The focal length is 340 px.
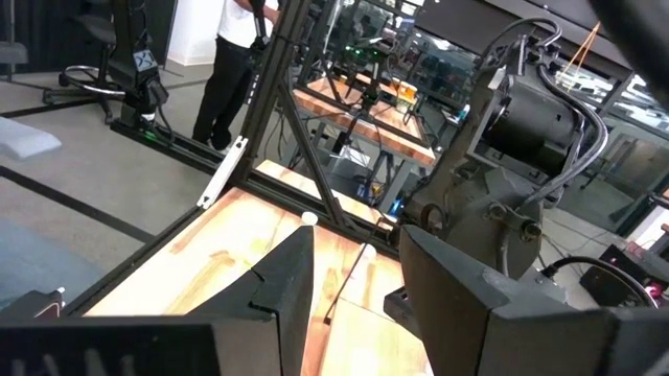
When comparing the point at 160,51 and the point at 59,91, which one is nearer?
the point at 59,91

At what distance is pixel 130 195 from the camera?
72.69 inches

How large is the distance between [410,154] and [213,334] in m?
1.649

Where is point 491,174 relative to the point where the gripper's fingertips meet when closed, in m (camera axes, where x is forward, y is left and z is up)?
(0.134, -0.104, 0.026)

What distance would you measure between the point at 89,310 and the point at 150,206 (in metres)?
1.646

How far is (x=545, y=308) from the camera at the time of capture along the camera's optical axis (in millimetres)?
60

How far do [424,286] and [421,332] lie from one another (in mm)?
16

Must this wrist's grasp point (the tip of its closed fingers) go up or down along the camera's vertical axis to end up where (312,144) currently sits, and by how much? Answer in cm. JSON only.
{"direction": "up", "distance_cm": 9.6}

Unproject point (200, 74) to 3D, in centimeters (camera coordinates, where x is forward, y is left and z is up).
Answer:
(395.5, 154.1, 129.3)

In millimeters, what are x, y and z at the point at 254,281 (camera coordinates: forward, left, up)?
(69, 16, -20)

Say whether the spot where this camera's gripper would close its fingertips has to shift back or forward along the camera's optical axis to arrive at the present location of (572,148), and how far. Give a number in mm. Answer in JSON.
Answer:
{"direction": "forward", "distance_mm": 143}

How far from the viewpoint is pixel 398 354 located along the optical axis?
41.3 centimetres

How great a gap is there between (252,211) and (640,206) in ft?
18.415

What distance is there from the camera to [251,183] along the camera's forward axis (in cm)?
69.1

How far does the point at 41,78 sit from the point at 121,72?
8.368ft

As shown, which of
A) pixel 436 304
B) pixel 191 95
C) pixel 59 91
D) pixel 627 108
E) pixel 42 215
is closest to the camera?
pixel 436 304

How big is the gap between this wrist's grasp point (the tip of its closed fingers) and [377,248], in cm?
59.5

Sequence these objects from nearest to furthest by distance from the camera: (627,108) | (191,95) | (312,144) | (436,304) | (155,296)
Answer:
(436,304)
(155,296)
(312,144)
(191,95)
(627,108)

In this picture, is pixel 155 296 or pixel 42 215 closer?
pixel 155 296

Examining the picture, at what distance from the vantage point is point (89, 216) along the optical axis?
1.598m

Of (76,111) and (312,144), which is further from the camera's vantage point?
(76,111)

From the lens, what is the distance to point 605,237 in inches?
174.40

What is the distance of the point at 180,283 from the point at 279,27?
423 millimetres

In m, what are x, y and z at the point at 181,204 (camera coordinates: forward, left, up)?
(1.959, 0.871, -0.108)

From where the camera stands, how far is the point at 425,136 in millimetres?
1994

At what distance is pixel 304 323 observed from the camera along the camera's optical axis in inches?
3.40

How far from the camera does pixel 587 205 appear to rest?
181.86 inches
